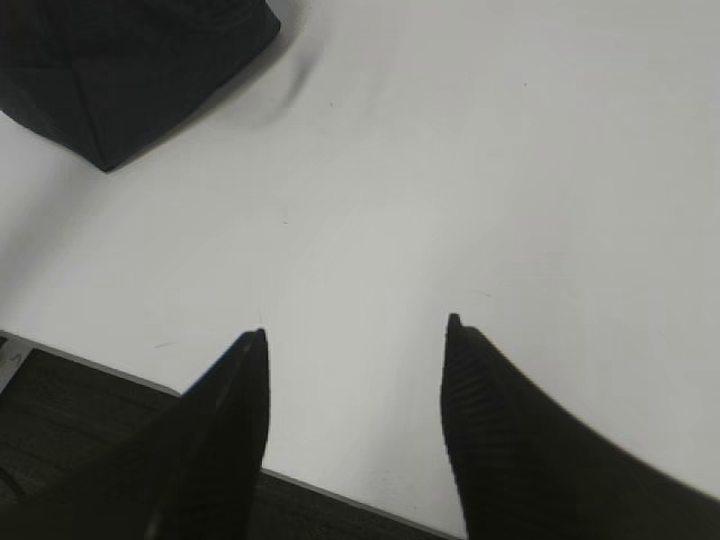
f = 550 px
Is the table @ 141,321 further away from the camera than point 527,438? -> Yes
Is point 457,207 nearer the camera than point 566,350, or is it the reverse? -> Point 566,350
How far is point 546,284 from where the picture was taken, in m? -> Around 0.381 m
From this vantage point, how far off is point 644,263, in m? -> Around 0.388 m
